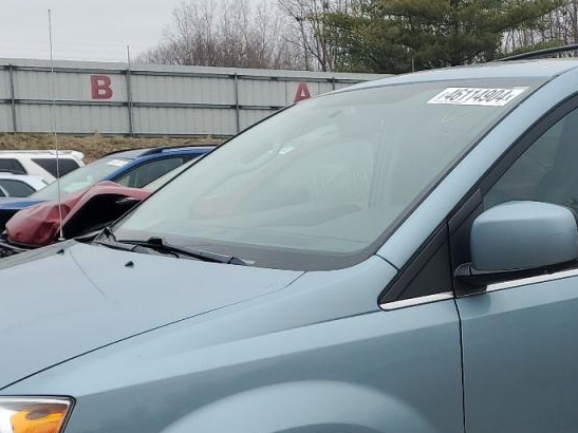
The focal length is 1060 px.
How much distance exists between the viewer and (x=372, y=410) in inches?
106

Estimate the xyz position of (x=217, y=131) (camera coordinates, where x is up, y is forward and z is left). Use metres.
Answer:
(2.48, 32.37, 2.08)

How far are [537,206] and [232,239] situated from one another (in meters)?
0.96

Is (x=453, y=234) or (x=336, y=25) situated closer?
(x=453, y=234)

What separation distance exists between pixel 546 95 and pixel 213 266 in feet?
3.80

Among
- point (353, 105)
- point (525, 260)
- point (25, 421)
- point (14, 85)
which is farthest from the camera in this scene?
point (14, 85)

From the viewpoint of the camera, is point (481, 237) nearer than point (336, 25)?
Yes

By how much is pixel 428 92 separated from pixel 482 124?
476 millimetres

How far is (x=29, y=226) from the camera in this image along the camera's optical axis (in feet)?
27.6

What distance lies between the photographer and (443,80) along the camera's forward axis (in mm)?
3731

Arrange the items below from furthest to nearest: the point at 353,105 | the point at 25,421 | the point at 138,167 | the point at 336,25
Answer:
the point at 336,25 > the point at 138,167 > the point at 353,105 > the point at 25,421

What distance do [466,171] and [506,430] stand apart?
0.75 m

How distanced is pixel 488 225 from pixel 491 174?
0.28m

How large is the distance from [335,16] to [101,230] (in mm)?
32901

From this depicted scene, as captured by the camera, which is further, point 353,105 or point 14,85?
point 14,85

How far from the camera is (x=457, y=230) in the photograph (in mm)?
2952

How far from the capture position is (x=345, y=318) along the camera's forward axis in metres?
2.74

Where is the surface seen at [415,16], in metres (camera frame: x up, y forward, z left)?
(6.39, 34.75, -4.10)

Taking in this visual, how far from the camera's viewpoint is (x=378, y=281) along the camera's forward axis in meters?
2.81

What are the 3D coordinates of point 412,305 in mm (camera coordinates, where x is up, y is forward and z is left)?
(-239, 2837, -332)

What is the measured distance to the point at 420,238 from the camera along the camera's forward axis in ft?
9.55

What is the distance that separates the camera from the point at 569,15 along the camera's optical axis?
47141 mm

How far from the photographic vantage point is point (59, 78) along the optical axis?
31068mm
